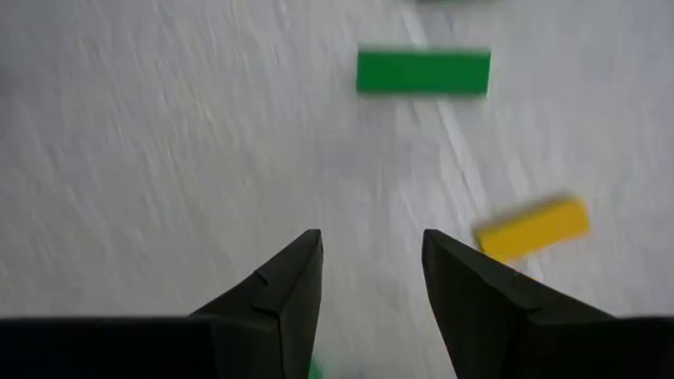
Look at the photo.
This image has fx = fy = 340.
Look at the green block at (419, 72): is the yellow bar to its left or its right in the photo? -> right
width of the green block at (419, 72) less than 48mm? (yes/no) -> yes
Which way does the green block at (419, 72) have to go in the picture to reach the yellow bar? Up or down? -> down
